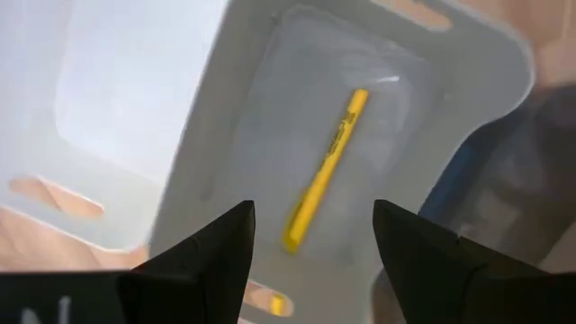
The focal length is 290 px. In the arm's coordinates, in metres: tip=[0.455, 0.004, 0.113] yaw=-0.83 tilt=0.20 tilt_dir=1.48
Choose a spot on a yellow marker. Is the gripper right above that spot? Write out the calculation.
Yellow marker: at (324, 171)
Spot straight below the gripper: (324, 160)
Error right in the picture ~ 0.000 m
Error up in the picture ~ -0.008 m
Picture right, in the arm's axes = (cos(yaw), sin(yaw)) = (cos(-0.83), sin(-0.83)) = (0.675, -0.738)
Picture up, in the arm's axes = (-sin(yaw), cos(yaw)) = (0.738, 0.675)
Move = error right * picture right + error up * picture up = 0.000 * (0.675, -0.738) + (-0.008) * (0.738, 0.675) = (-0.006, -0.005) m
New position = tip + move = (0.455, 0.004) + (-0.006, -0.005) = (0.449, -0.001) m
Distance to move = sqrt((-0.006)**2 + (-0.005)**2) = 0.008 m
Lined up (within 0.02 m)? 0.008 < 0.02, so yes
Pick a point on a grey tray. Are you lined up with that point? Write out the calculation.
Grey tray: at (224, 135)
Spot straight below the gripper: (324, 160)
Error right in the picture ~ -0.070 m
Error up in the picture ~ 0.020 m
Picture right, in the arm's axes = (cos(yaw), sin(yaw)) = (cos(-0.83), sin(-0.83)) = (0.675, -0.738)
Picture up, in the arm's axes = (-sin(yaw), cos(yaw)) = (0.738, 0.675)
Move = error right * picture right + error up * picture up = -0.070 * (0.675, -0.738) + 0.020 * (0.738, 0.675) = (-0.032, 0.065) m
New position = tip + move = (0.455, 0.004) + (-0.032, 0.065) = (0.423, 0.069) m
Distance to move = sqrt((-0.032)**2 + 0.065**2) = 0.072 m
Lined up (within 0.02 m)? 0.072 >= 0.02, so no
